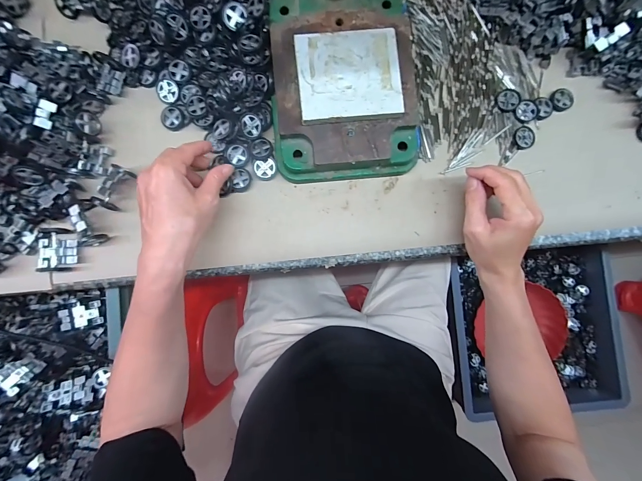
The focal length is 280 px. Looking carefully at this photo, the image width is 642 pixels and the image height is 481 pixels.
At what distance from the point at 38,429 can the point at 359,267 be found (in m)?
0.776

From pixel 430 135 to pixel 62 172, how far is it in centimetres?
42.2

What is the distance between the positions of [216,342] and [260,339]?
273 mm

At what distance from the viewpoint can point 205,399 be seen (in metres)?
0.636

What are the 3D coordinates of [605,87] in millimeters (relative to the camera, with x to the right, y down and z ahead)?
(356, -191, 352)

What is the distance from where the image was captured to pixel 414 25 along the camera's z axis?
1.152 feet

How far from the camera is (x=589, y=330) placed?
0.741m

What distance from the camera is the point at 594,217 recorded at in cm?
36.3

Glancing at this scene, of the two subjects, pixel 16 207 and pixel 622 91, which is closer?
pixel 16 207

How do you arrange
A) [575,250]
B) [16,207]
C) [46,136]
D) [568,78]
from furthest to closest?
[575,250] > [568,78] > [16,207] > [46,136]

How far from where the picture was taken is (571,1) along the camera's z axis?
31.4 cm

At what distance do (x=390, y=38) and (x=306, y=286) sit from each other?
1.536 feet

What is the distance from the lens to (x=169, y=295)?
10.22 inches

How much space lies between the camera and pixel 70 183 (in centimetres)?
31.0

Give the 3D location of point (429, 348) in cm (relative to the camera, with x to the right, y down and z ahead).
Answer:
(18.5, 18.4, 48.0)

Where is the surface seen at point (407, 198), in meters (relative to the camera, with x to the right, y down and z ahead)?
(0.105, -0.051, 0.342)

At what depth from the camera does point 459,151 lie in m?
0.343

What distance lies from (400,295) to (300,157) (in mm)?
341

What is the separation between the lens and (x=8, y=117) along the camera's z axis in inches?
10.69

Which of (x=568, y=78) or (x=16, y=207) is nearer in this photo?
(x=16, y=207)

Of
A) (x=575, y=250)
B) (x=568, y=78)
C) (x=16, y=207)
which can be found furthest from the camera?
(x=575, y=250)

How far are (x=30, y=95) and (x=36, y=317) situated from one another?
11.28 inches

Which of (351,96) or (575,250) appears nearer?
(351,96)
